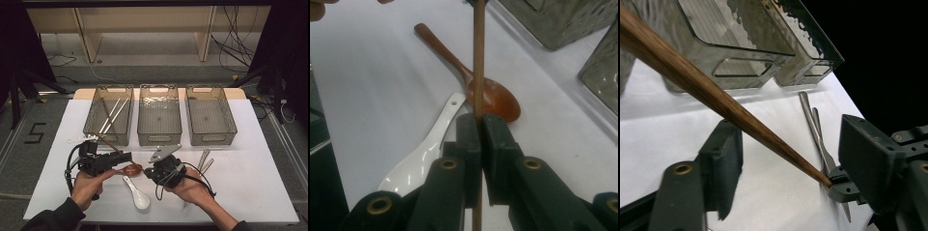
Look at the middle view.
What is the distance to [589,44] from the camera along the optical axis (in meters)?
0.257

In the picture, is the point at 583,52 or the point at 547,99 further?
the point at 583,52

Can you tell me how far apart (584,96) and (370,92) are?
0.765 ft

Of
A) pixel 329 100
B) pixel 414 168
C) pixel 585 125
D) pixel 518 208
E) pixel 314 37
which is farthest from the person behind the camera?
pixel 314 37

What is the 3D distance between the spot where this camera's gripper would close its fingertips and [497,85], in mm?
110

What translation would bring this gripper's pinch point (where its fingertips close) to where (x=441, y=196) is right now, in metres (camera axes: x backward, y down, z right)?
(0.061, 0.013, -0.012)

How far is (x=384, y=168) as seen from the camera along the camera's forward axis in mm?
193

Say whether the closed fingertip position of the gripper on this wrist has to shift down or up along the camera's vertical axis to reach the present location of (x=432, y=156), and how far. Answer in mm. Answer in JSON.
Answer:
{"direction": "down", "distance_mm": 30}

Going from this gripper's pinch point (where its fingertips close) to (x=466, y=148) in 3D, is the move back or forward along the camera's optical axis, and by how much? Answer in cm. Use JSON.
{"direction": "back", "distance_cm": 4.4}

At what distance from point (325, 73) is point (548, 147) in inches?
10.33

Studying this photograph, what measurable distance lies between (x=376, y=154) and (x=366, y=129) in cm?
3.1

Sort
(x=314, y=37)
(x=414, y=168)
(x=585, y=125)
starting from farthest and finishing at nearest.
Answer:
(x=314, y=37), (x=585, y=125), (x=414, y=168)

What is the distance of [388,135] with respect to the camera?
20.8 centimetres

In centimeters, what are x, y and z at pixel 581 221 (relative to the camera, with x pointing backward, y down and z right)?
(-4.5, 2.3, 2.5)

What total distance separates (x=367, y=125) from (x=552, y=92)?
199 mm

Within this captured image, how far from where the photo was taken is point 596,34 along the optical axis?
265 millimetres

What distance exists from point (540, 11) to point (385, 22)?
19.8 cm

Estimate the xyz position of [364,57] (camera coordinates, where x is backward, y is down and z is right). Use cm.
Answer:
(-25.6, -7.2, -12.3)

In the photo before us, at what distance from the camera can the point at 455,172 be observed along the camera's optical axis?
60 mm

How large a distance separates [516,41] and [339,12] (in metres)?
0.251

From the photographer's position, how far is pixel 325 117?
21.9 cm

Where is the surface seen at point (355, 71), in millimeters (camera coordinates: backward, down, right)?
(-246, -52, -129)

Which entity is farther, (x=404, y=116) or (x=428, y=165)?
(x=404, y=116)

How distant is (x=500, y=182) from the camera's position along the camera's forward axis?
70mm

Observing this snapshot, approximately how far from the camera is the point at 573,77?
235mm

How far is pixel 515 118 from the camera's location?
0.193m

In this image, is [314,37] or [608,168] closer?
[608,168]
